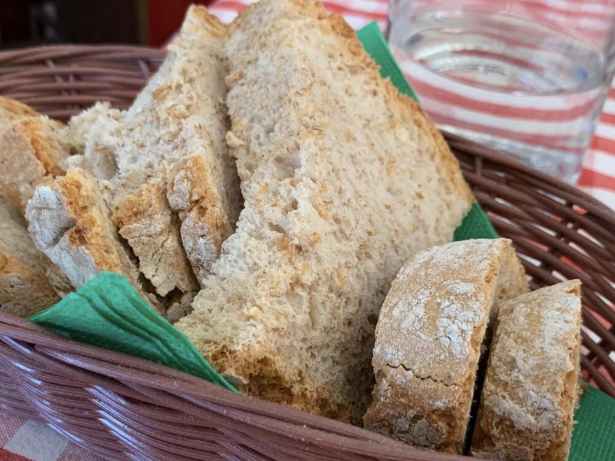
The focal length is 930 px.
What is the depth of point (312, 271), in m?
0.310
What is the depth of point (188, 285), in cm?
31.9
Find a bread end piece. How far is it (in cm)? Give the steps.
Position in the image: (437, 340)
Endpoints: (402, 439), (472, 240)
Size in pixels = √((472 - 402)² + (439 - 240)²) = 211 px
True size ≈ 6.6 cm
Depth = focal length · true size / size in pixels = 930 · 6.6 / 211 = 29.1 cm
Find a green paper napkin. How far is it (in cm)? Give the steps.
Position in the image: (124, 326)
Endpoints: (61, 300), (235, 391)
Size in pixels = √((235 - 61)² + (391 - 300)²) = 196 px
True size ≈ 5.4 cm
Depth = focal length · true size / size in pixels = 930 · 5.4 / 196 = 25.6 cm
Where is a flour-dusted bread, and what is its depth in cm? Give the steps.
Position in the image: (165, 169)
Endpoints: (148, 292), (192, 7)
Size in pixels = √((192 - 148)² + (292 - 7)²) = 288 px
True size ≈ 10.3 cm
Depth = focal length · true size / size in pixels = 930 · 10.3 / 288 = 33.3 cm
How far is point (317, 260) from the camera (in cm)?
31.4
